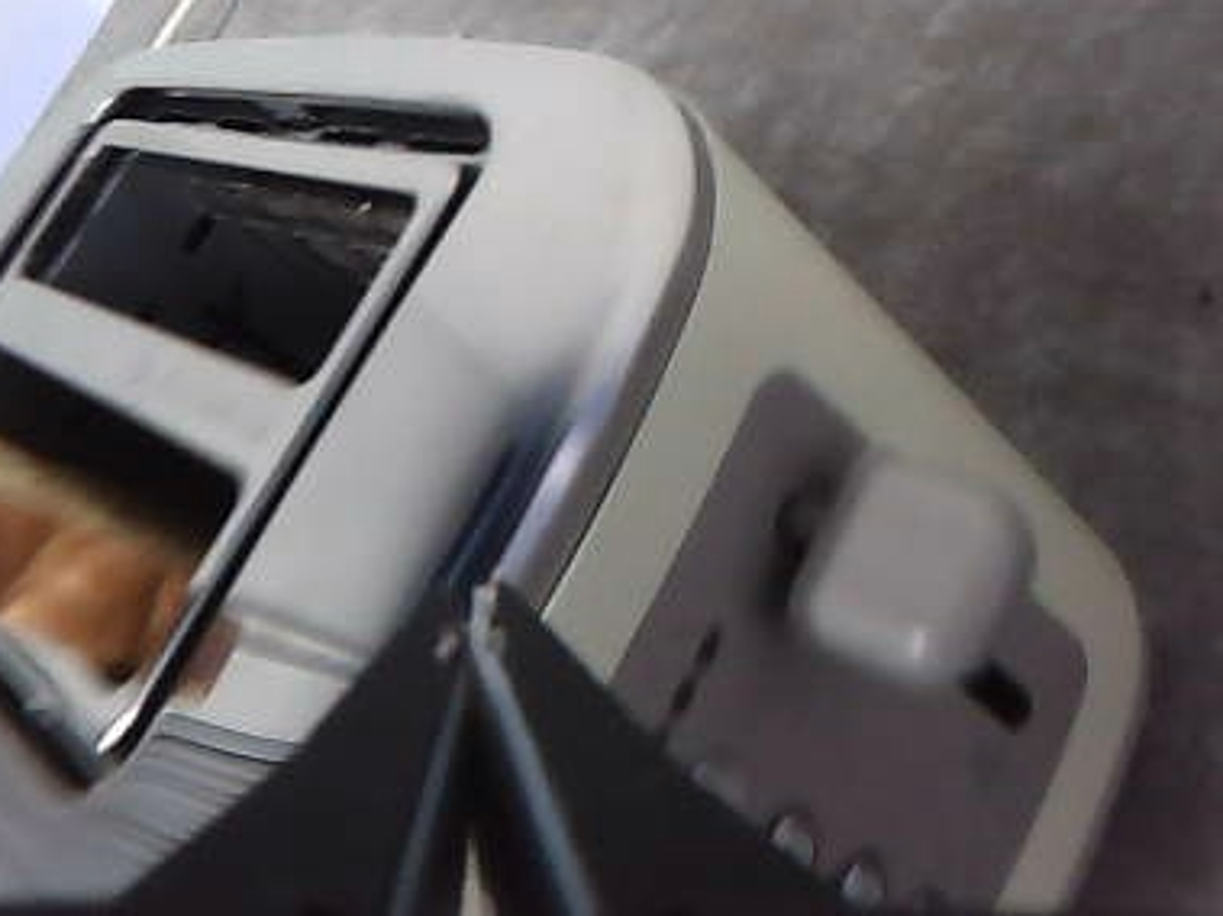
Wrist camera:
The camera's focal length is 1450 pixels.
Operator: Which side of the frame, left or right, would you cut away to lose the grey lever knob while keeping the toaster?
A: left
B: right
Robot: B
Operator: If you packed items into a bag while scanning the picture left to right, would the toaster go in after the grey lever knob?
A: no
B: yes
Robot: A
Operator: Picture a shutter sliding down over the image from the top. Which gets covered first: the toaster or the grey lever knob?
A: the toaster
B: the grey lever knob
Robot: A
